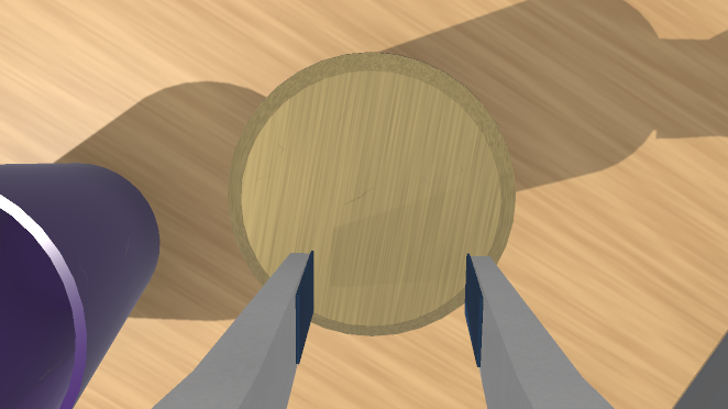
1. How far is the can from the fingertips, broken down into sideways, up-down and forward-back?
Left 0.4 cm, up 1.7 cm, forward 1.1 cm
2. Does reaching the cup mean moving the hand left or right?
Left
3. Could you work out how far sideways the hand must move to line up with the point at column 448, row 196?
Right 1.3 cm
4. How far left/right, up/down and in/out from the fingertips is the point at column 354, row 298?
Left 0.8 cm, down 0.8 cm, forward 1.0 cm
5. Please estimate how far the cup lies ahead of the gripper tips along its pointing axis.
12.3 cm
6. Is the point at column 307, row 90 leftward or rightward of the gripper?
Left
